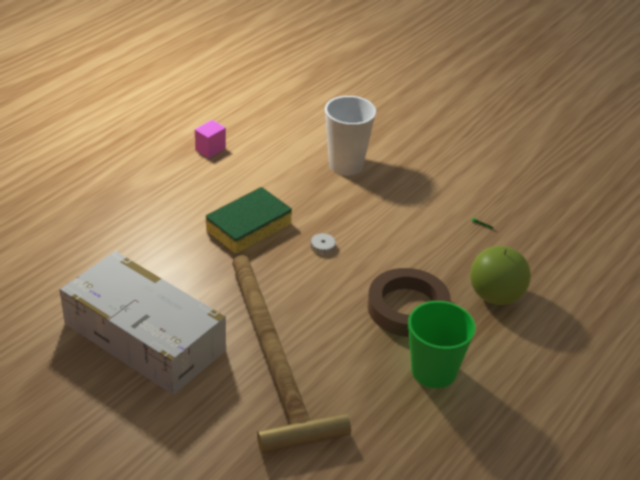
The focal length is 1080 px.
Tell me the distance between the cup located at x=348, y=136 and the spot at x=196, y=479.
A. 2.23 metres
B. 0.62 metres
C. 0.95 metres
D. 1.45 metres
B. 0.62 metres
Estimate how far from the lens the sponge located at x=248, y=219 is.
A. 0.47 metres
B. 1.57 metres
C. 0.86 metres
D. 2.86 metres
B. 1.57 metres
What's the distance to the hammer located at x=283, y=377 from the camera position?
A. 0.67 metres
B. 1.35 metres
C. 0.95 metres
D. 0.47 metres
B. 1.35 metres
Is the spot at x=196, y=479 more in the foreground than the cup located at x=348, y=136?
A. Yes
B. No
A. Yes
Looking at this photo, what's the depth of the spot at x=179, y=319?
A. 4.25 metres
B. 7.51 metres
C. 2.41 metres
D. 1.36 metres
D. 1.36 metres
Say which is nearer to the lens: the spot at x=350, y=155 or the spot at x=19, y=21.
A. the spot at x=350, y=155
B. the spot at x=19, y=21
A. the spot at x=350, y=155
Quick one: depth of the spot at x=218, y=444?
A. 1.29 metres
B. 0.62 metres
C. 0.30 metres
A. 1.29 metres
